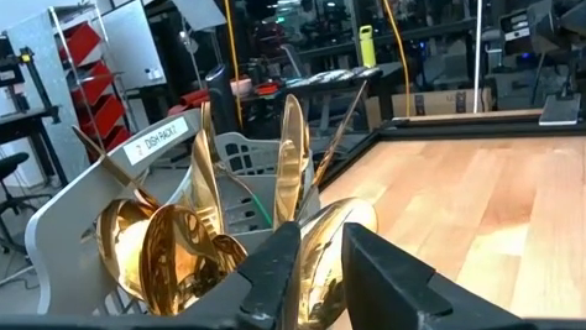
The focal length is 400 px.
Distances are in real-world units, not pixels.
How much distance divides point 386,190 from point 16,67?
3.02m

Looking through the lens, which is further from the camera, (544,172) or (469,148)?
(469,148)

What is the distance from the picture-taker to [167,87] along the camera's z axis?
4.21 meters

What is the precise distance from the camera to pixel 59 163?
10.929ft

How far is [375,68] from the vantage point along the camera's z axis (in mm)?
2393

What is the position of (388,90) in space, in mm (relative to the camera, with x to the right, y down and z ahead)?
(608, -473, 2594)

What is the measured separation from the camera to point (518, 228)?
43.8cm

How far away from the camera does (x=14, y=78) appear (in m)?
2.70

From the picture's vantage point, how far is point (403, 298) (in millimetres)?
65

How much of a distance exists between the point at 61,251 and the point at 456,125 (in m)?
0.76

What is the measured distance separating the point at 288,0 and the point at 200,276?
3881 millimetres

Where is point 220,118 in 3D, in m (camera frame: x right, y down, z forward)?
(-0.430, -0.276, 2.359)

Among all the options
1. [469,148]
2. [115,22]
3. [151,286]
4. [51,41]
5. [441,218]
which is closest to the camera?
[151,286]

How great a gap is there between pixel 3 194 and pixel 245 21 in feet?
8.73

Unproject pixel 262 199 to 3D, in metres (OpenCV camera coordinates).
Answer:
(-0.028, 0.032, 0.364)

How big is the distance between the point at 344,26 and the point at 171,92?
6.290ft

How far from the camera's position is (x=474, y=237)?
1.437 ft

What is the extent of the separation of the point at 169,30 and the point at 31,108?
174.3 centimetres

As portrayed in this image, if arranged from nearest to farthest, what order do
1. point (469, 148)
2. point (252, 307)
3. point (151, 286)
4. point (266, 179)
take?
1. point (252, 307)
2. point (151, 286)
3. point (266, 179)
4. point (469, 148)

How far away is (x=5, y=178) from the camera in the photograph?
3198 mm

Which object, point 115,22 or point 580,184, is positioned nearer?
point 580,184

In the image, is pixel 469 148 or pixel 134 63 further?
pixel 134 63

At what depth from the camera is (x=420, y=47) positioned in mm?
3327
